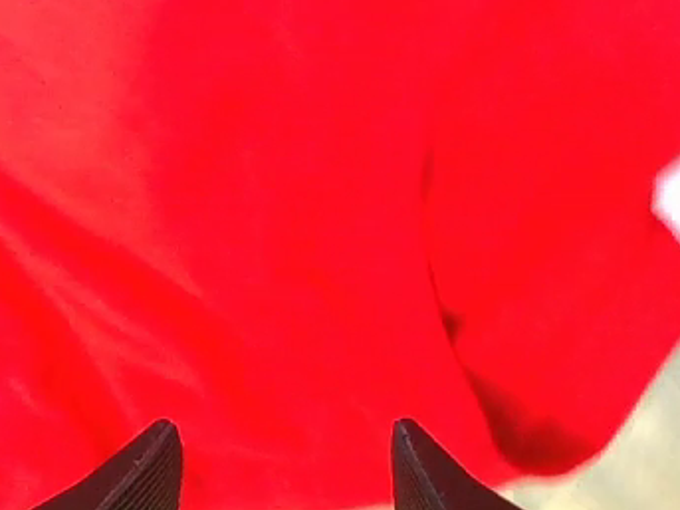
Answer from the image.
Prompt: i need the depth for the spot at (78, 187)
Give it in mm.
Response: 234 mm

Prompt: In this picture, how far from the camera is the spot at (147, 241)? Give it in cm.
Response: 23.1 cm

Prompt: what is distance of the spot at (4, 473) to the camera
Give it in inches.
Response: 10.4 in

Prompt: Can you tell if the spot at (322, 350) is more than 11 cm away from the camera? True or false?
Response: True

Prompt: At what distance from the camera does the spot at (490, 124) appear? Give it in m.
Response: 0.195 m

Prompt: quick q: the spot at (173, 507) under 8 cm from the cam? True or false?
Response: False

